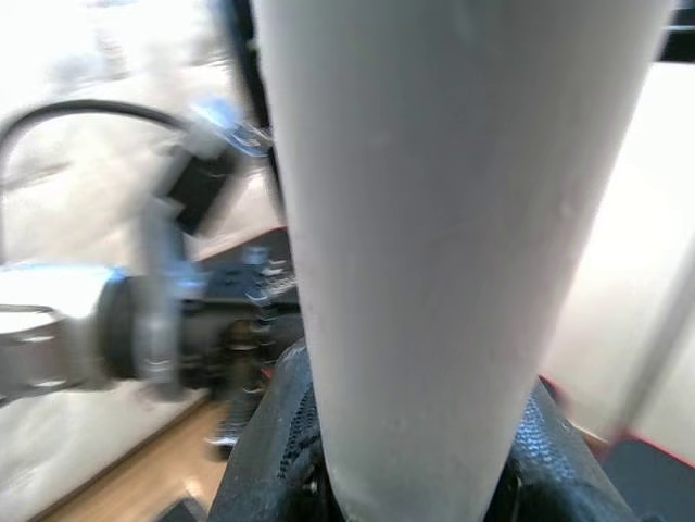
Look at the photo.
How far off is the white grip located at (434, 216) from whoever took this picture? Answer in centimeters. Around 4.1 cm.
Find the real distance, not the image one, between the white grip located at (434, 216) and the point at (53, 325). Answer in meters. Close to 0.212 m.
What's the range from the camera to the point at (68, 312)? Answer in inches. It's about 7.8 in away.
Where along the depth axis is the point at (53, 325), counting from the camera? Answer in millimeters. The camera is 197 mm from the point at (53, 325).
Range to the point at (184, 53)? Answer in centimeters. The camera is 85.6 cm from the point at (184, 53).
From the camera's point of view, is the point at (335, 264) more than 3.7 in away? No
